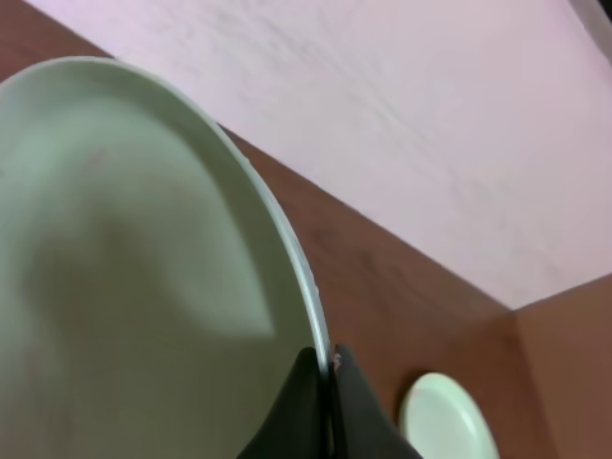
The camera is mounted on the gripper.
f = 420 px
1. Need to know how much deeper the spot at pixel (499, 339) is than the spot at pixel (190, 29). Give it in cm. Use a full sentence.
In this image, the spot at pixel (499, 339) is behind the spot at pixel (190, 29) by roughly 34.7 cm.
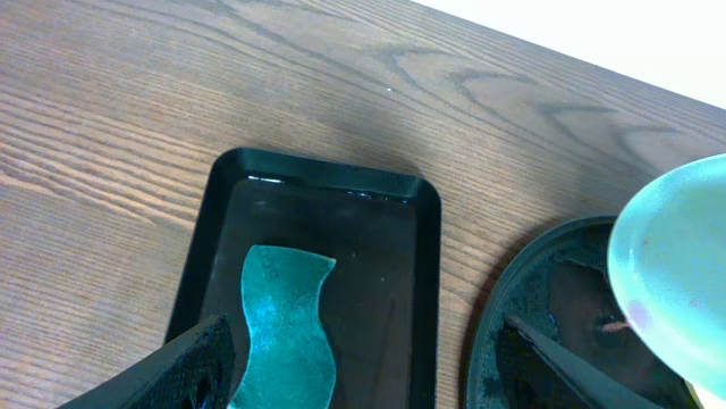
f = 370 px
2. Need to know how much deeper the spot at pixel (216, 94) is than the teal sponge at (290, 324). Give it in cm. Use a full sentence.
In this image, the spot at pixel (216, 94) is behind the teal sponge at (290, 324) by roughly 9.0 cm.
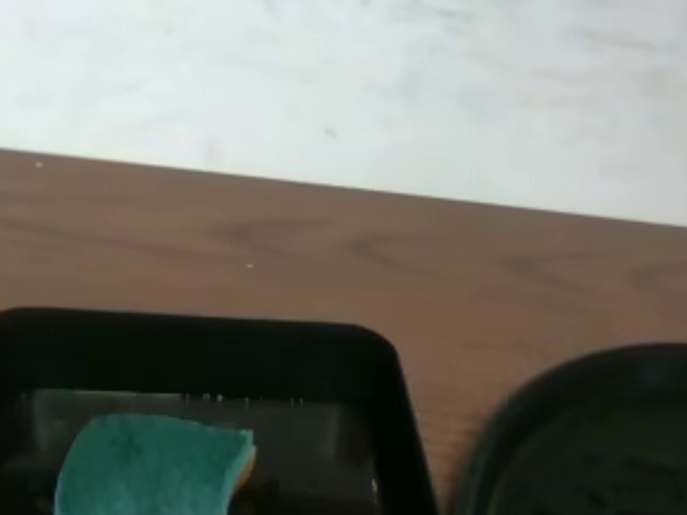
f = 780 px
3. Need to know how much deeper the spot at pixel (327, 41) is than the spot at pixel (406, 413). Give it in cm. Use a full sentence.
In this image, the spot at pixel (327, 41) is behind the spot at pixel (406, 413) by roughly 24.4 cm.
